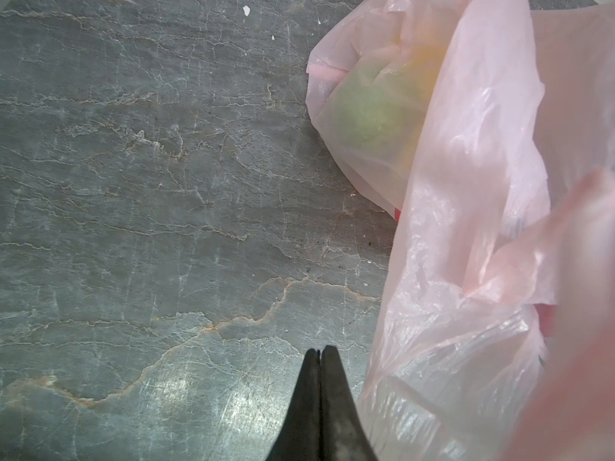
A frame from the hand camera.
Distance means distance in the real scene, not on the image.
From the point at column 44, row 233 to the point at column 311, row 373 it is 21.5 centimeters.
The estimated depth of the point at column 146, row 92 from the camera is 21.5 centimeters.
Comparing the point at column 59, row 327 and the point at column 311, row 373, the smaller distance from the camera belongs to the point at column 311, row 373.
